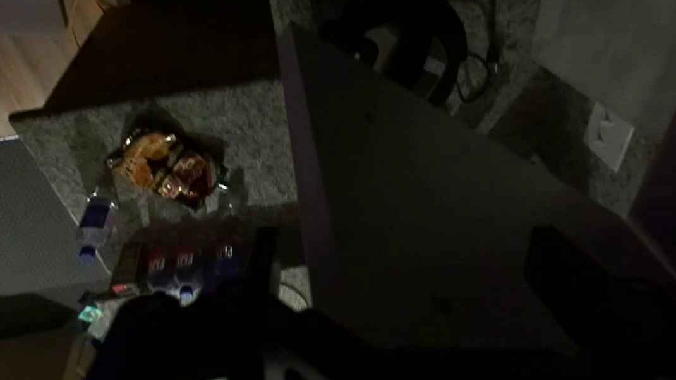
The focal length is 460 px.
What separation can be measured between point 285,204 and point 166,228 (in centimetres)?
31.2

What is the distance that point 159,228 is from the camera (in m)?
1.167

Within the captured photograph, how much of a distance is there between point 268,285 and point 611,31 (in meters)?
0.862

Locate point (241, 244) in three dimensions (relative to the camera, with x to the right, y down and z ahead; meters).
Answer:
(-0.252, 0.142, 1.189)

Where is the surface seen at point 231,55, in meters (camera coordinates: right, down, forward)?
(-0.253, -0.320, 1.099)

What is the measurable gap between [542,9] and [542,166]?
15.54 inches

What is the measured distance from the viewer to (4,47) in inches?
69.97

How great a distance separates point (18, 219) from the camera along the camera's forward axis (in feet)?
7.269

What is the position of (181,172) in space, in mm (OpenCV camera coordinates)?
(-343, -38, 1006)

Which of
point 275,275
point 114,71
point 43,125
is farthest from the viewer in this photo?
point 114,71

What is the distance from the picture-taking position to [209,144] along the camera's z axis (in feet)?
3.390

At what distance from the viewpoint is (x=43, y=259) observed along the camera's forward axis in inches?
94.38

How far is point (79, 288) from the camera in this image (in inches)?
101.55

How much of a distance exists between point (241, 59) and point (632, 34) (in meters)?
0.757

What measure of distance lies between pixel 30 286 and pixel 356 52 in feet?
8.651

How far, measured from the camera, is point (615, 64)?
798 mm

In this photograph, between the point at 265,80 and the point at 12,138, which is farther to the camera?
the point at 12,138

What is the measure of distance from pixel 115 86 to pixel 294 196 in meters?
0.478

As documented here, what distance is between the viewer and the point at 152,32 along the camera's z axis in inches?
51.80

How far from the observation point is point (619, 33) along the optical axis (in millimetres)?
774

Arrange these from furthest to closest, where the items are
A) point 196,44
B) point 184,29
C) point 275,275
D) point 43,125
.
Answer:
point 184,29, point 196,44, point 43,125, point 275,275

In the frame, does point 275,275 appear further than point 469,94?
No

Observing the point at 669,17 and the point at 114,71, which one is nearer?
the point at 669,17
